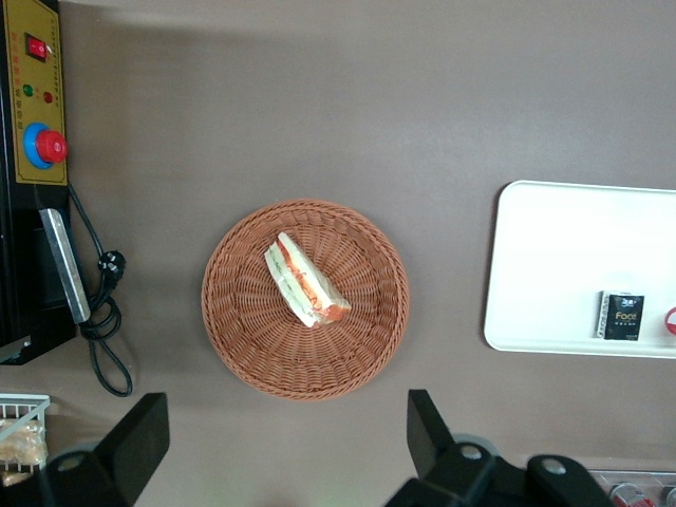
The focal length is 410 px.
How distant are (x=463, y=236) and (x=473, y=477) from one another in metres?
0.56

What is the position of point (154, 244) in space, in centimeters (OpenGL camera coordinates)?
(-28.3, 2.2, -62.0)

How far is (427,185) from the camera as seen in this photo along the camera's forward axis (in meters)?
0.61

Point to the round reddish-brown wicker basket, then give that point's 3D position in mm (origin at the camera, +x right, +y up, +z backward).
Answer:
(227, 317), at (-168, -86, -605)

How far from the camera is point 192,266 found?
24.62 inches

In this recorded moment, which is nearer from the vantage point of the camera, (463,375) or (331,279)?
(331,279)

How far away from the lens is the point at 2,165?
46.7cm

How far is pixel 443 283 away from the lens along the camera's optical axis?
637mm

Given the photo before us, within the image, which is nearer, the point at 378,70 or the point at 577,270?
the point at 378,70

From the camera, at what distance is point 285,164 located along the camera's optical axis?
606mm

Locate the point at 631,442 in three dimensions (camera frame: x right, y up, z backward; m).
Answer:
(0.485, -0.306, -0.682)

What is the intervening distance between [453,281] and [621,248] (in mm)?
265

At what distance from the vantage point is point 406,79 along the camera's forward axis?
23.29 inches

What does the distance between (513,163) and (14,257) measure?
676mm

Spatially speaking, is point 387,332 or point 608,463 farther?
point 608,463

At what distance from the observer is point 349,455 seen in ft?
2.22

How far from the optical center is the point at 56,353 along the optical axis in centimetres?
64.4

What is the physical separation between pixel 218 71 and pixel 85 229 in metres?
0.31
